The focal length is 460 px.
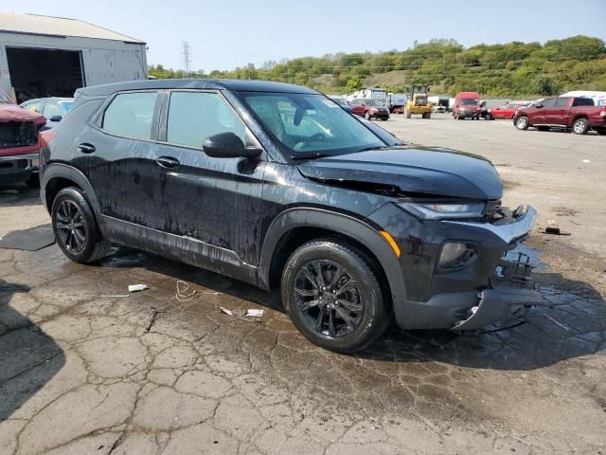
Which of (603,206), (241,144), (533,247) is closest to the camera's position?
(241,144)

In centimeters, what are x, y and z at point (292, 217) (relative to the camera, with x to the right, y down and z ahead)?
(-7, -7, 304)

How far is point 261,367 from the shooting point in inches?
116

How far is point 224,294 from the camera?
405cm

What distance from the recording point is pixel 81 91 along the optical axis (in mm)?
4551

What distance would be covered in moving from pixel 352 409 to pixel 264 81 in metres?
2.86

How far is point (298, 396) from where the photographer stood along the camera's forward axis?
2.65m

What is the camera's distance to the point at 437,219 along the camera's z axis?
2652 millimetres

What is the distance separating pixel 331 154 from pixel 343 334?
50.6 inches

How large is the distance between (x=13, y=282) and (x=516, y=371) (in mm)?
4278

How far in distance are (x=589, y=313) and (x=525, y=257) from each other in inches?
42.2

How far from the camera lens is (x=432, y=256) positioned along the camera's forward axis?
264 cm

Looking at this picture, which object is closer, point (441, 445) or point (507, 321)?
point (441, 445)

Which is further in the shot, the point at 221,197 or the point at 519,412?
the point at 221,197

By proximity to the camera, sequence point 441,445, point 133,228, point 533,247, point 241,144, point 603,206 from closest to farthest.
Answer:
point 441,445 → point 241,144 → point 133,228 → point 533,247 → point 603,206

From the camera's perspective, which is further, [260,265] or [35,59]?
[35,59]

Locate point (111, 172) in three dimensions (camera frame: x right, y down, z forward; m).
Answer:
(-1.69, -0.48, 4.06)

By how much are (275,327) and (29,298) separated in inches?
85.2

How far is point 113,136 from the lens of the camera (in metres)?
4.09

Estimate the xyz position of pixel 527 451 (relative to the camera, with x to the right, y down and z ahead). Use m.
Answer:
(1.10, 1.10, 2.26)

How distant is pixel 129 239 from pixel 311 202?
78.0 inches

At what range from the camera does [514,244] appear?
289 centimetres

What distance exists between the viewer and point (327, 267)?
3.04 metres
